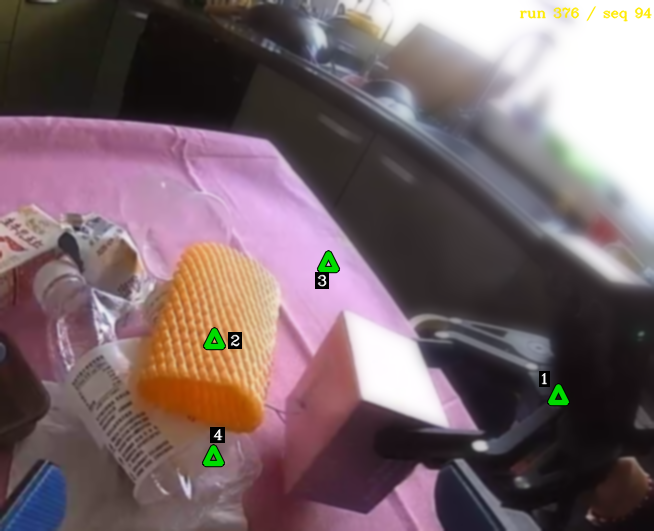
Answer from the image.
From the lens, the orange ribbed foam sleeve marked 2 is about 20.0 centimetres away.
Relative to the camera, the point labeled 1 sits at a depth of 22.2 centimetres.
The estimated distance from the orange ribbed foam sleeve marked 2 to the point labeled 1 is 18.9 centimetres.
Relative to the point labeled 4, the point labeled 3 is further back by 29.7 centimetres.
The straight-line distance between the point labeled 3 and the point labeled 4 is 31.3 centimetres.
